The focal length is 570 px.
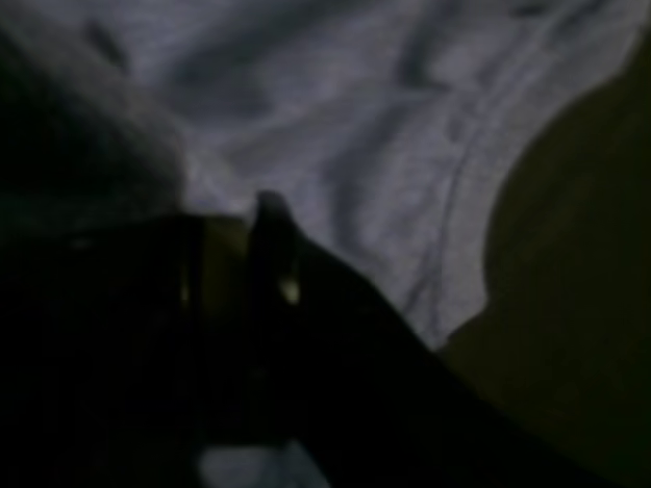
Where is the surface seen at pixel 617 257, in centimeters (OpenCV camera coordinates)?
(15.5, 0.7, 33.5)

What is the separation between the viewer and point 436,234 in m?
0.230

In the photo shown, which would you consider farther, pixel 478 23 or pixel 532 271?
pixel 532 271

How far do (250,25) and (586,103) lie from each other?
0.197 m

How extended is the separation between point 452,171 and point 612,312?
16.8 cm

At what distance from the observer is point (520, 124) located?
0.249 meters

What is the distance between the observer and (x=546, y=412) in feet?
1.035

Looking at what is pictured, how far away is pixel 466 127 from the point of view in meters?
0.233

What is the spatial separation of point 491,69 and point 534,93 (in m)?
0.029

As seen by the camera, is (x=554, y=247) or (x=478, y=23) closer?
(x=478, y=23)

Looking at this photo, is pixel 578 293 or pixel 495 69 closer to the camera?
pixel 495 69

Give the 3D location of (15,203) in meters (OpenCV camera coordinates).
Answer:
(-0.073, -0.010, 0.126)

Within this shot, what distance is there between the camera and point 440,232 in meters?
0.231

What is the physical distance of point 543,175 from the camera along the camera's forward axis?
279 mm

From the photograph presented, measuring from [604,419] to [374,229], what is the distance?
0.231 m

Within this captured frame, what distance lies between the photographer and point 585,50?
0.257 meters

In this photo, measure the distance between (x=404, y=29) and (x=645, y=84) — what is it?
0.642 ft

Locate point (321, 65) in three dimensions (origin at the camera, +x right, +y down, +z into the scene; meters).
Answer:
(-0.002, -0.052, 0.168)

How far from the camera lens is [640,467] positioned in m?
0.392

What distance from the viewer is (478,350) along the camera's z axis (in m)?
0.272

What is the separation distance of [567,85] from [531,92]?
2.1 centimetres
